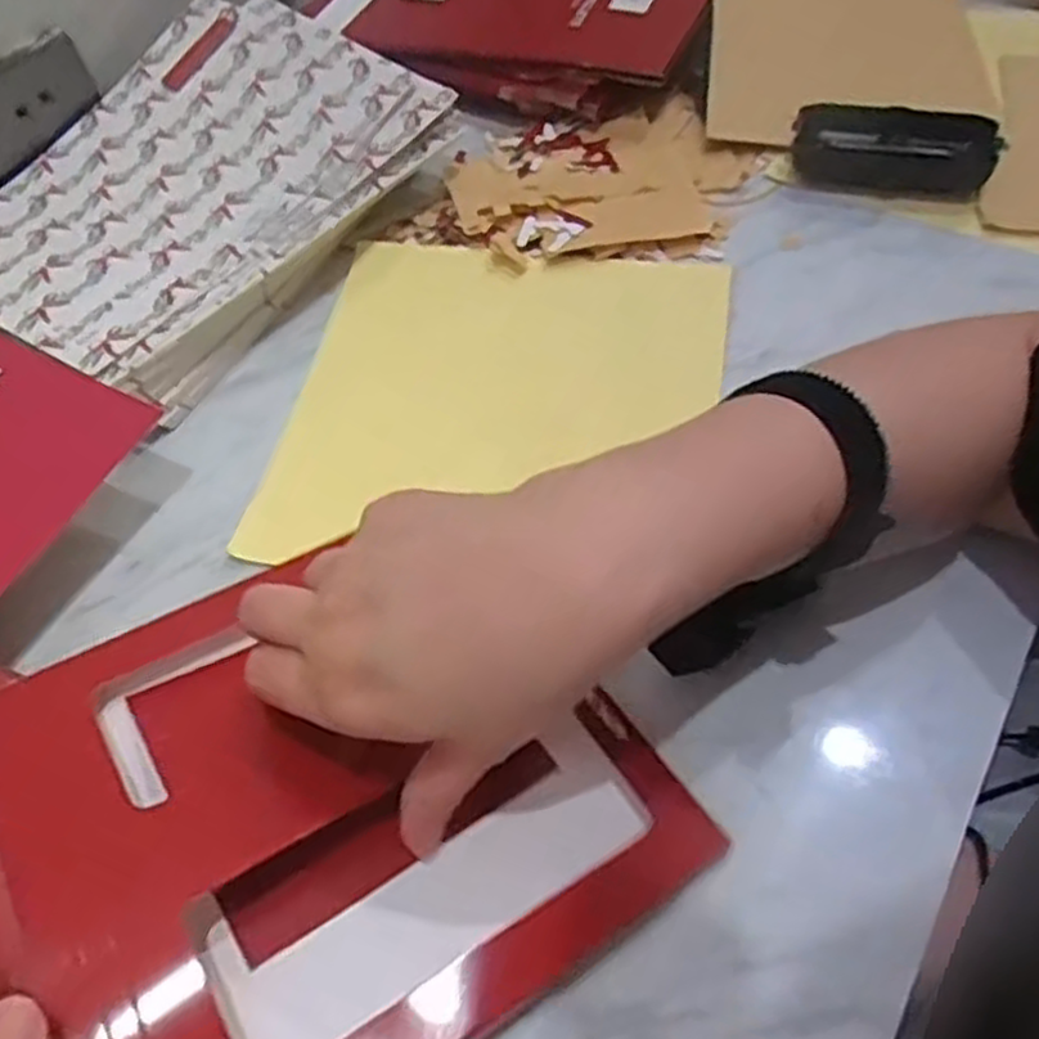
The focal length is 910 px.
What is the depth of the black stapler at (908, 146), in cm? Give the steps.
Edges: (792, 141), (998, 160)
Real size: about 12.3 cm
Size in pixels = sqrt((998 - 792)^2 + (160 - 141)^2) = 207 px
Depth = focal length * real size / size in pixels = 910 * 12.3 / 207 = 54.1 cm
